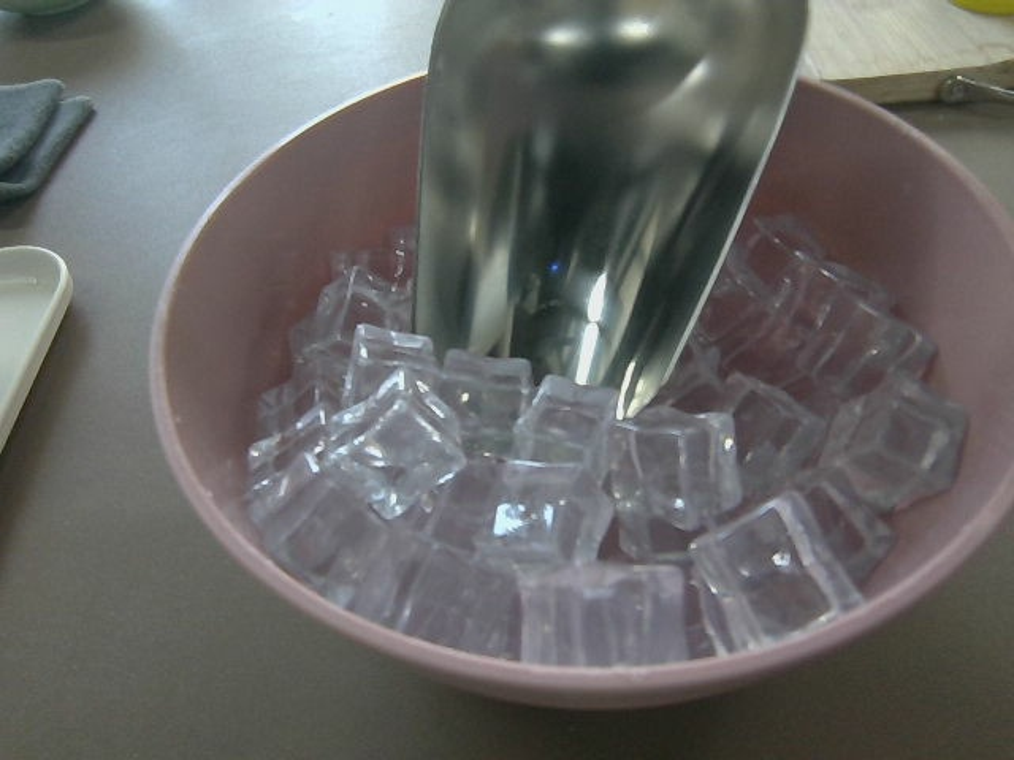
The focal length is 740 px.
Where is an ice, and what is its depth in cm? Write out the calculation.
Position in the image: (808, 586)
Opposite edges: (717, 601), (826, 547)
Size in the image = sqrt((826 - 717)**2 + (601 - 547)**2) = 122 px
Real size ~ 2.6 cm
Depth = focal length * real size / size in the image = 740 * 2.6 / 122 = 15.8 cm
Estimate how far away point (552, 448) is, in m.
0.17
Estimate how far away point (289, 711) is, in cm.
20.9
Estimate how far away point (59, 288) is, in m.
0.32
